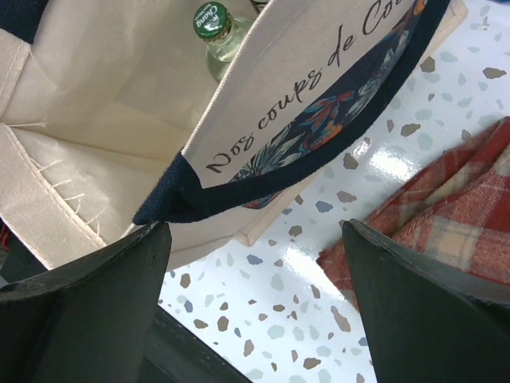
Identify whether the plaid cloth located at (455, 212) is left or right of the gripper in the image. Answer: right
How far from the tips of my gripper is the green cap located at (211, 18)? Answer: approximately 162 mm
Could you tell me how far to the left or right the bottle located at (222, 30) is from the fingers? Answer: left 24 mm
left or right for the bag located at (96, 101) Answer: left
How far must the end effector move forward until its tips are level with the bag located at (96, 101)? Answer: approximately 131 mm
